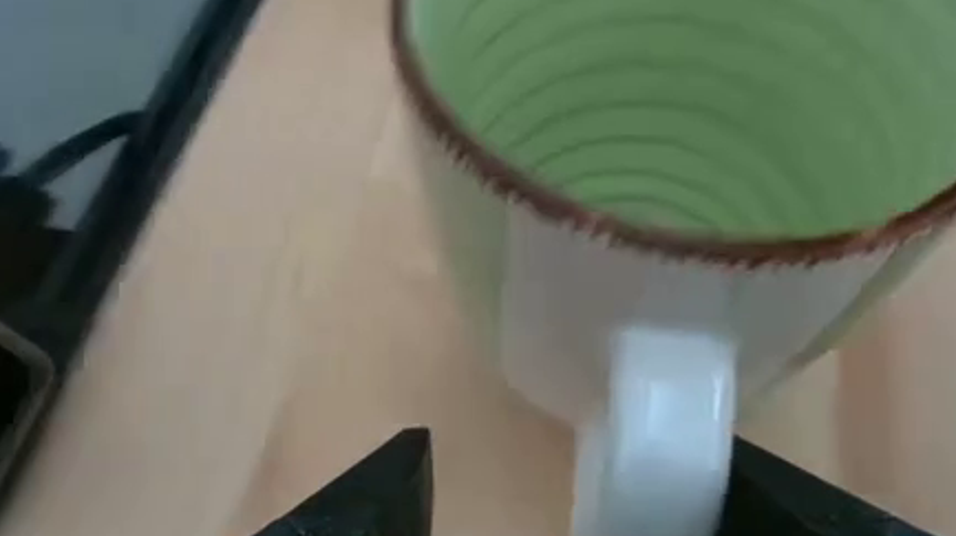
Right now, the white handle at (652, 459) is 2.9 centimeters from the gripper tips.
